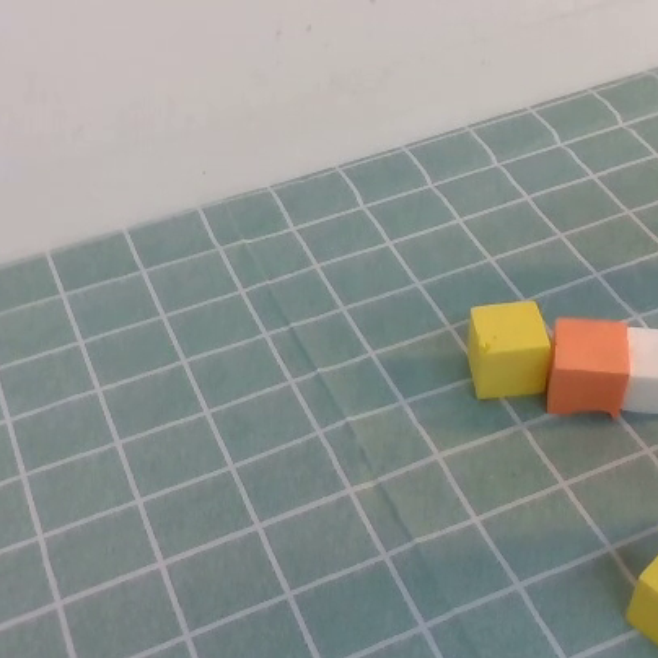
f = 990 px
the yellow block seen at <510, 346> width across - 4 centimeters.
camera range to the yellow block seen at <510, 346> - 50 centimeters.
